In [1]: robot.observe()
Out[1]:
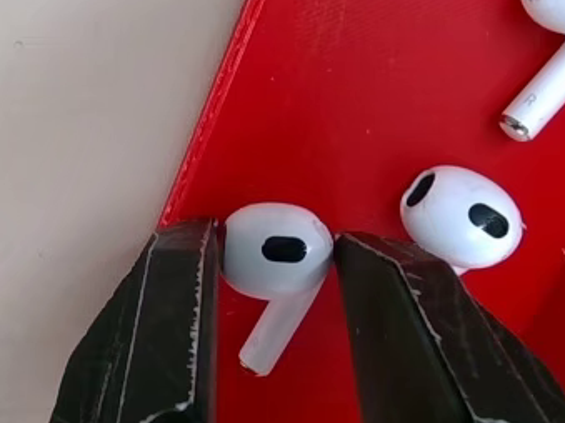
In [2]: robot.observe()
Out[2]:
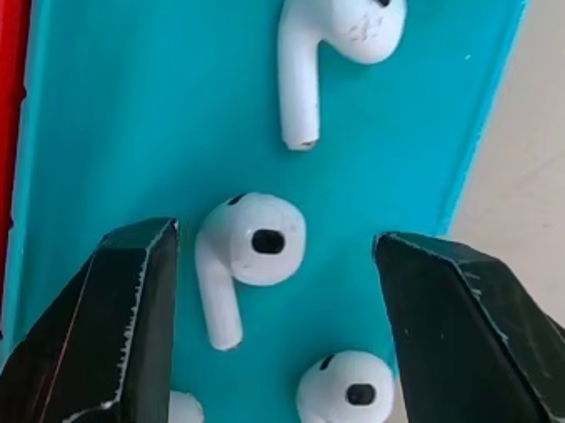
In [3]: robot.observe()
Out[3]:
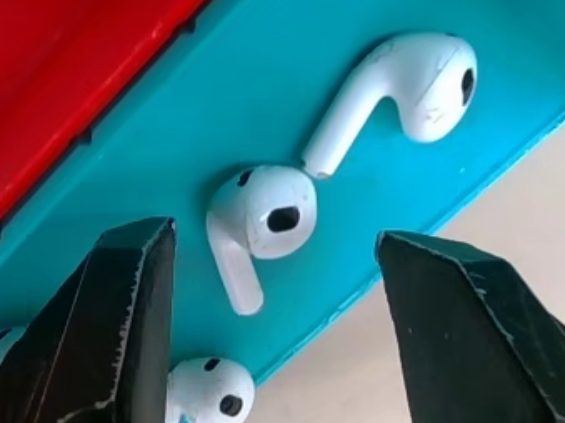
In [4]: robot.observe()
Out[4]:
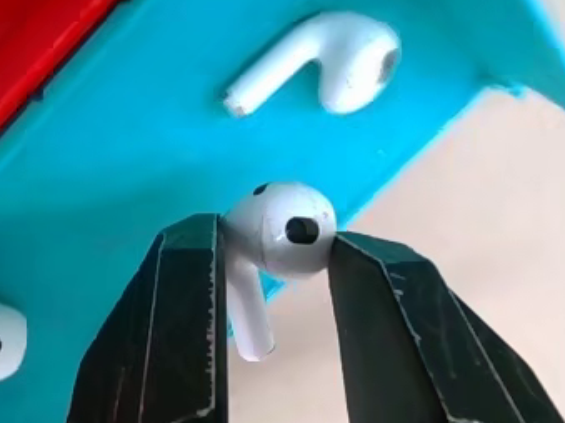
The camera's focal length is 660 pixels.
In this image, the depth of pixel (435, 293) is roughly 7.9 centimeters.
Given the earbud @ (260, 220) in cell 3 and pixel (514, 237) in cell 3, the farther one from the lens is pixel (514, 237) in cell 3.
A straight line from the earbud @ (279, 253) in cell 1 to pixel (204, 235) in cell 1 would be 1.1 centimeters long.
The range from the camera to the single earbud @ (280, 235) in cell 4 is 9.7 centimeters.
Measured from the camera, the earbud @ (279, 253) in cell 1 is 9.3 centimeters away.
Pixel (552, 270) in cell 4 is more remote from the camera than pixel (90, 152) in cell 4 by 6.4 centimeters.
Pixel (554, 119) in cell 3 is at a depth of 12.5 centimeters.
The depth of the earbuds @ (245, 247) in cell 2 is 10.7 centimeters.
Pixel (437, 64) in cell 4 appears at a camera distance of 13.1 centimeters.
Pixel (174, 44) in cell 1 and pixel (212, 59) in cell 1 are 0.6 centimeters apart.
